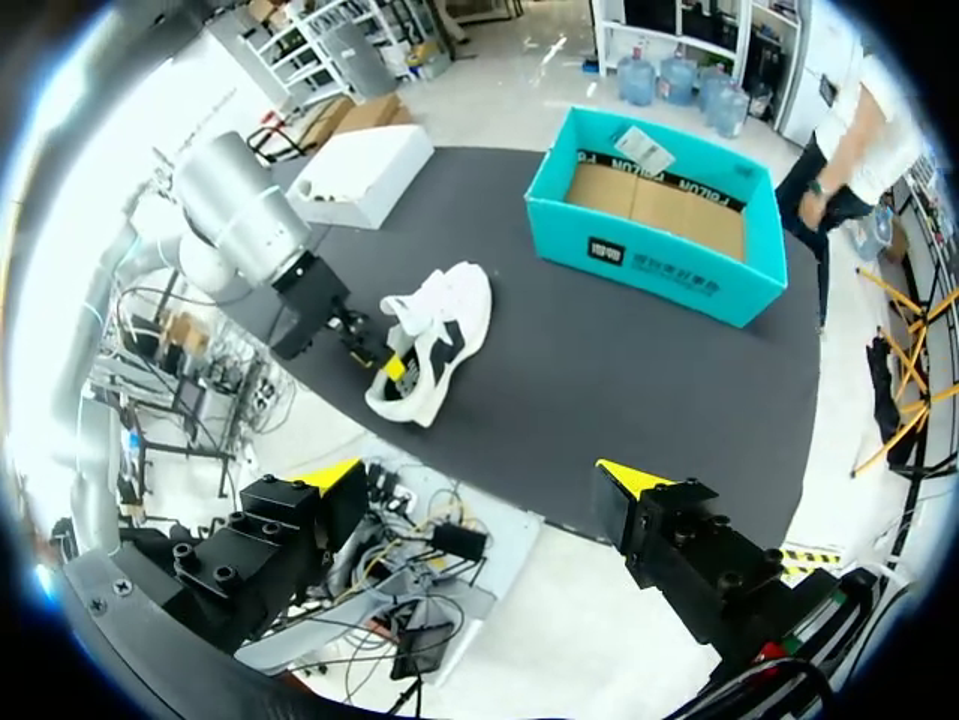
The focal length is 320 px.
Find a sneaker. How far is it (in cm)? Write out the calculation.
Location: (441, 326)
Opposite edges: (416, 424), (441, 273)
Size in the image = √((441 − 416)² + (424 − 273)²) = 153 px
Actual size ≈ 24.6 cm
Depth = focal length × actual size ÷ size in the image = 320 × 24.6 ÷ 153 = 51.5 cm
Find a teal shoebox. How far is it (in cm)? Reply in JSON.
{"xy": [687, 233], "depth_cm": 48.4}
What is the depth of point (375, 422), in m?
0.545
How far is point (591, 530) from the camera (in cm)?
40.4
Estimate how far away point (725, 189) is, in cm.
43.2
